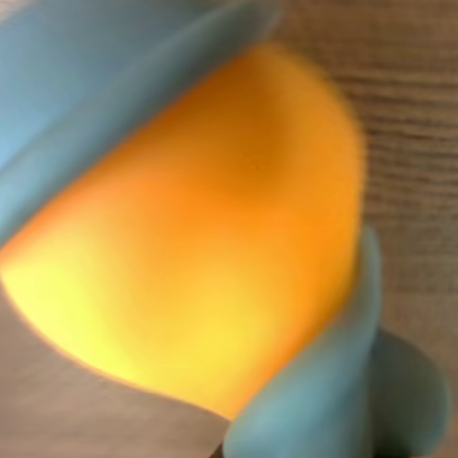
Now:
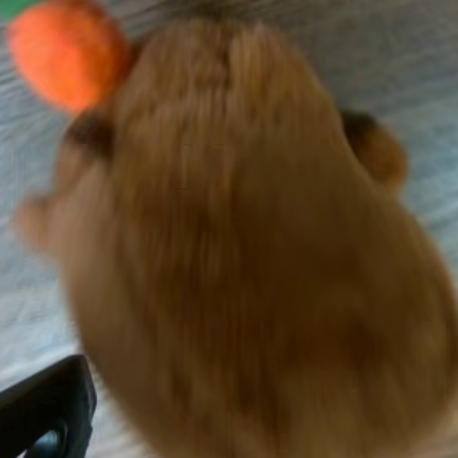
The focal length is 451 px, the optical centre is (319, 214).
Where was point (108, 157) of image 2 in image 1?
moved
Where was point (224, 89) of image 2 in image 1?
out of view
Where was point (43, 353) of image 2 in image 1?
out of view
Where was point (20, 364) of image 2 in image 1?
out of view
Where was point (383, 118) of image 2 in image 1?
out of view
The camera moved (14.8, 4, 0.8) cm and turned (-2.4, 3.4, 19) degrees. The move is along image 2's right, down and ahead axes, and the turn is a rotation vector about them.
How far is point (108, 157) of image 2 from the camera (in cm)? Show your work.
Match in image 1: it moved, so can't triangulate
Depth ≈ 7.7 cm
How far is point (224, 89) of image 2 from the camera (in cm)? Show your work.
Match in image 1: out of view, so can't triangulate
Depth ≈ 7.8 cm
